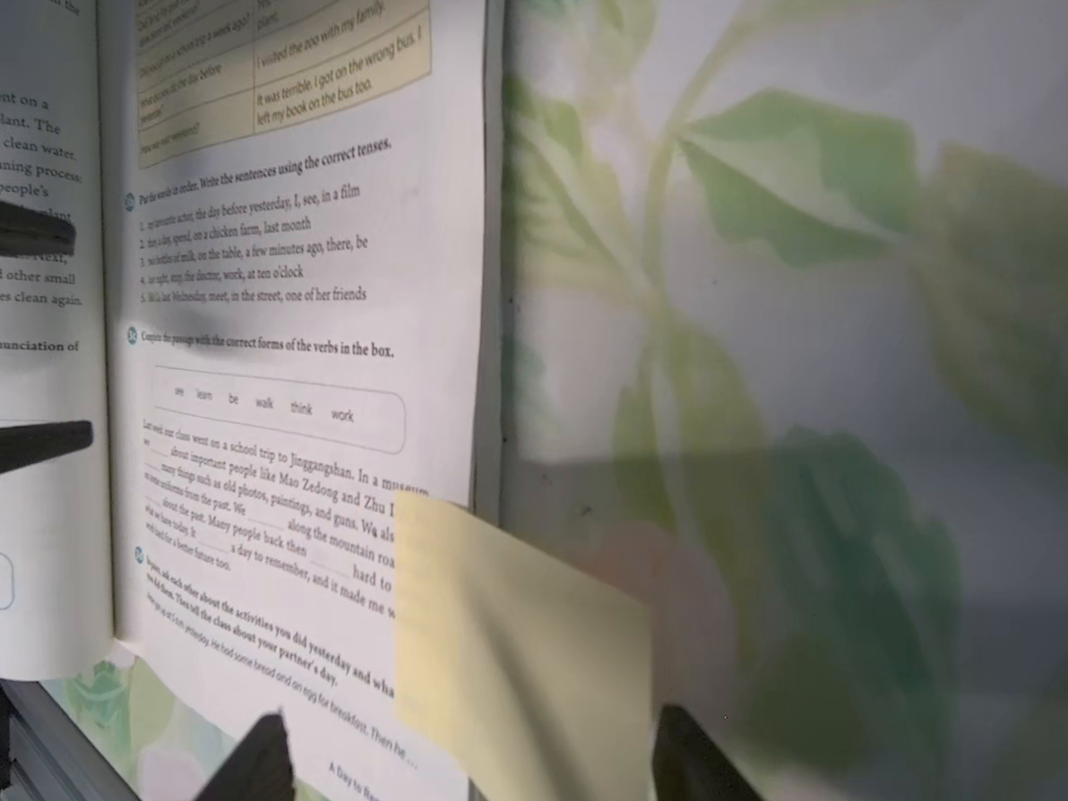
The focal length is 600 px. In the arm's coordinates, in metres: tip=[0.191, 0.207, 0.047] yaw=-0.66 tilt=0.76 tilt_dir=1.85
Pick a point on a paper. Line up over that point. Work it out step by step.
Paper: at (518, 650)
Going straight down, the gripper lands at: (543, 655)
Error right in the picture: about -0.006 m
Error up in the picture: about -0.001 m
Picture right, in the arm's axes = (cos(yaw), sin(yaw)) = (cos(-0.66), sin(-0.66)) = (0.790, -0.613)
Picture up, in the arm's axes = (-sin(yaw), cos(yaw)) = (0.613, 0.790)
Move = error right * picture right + error up * picture up = -0.006 * (0.790, -0.613) + (-0.001) * (0.613, 0.790) = (-0.005, 0.003) m
New position = tip + move = (0.191, 0.207) + (-0.005, 0.003) = (0.186, 0.210) m
Length of the move = sqrt((-0.005)^2 + 0.003^2) = 0.006 m
Lined up to begin with (within 0.02 m)? 0.006 < 0.02, so yes
